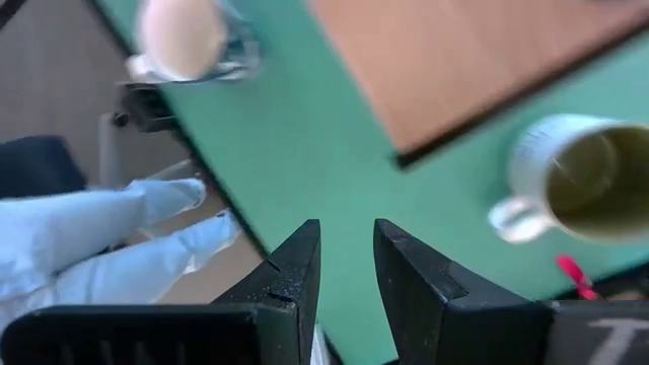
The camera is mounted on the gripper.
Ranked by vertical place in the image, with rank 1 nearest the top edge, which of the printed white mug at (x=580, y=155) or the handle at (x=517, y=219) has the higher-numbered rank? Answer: The handle
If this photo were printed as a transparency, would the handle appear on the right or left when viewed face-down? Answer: Left
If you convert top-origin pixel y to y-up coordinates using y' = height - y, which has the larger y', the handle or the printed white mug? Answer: The printed white mug
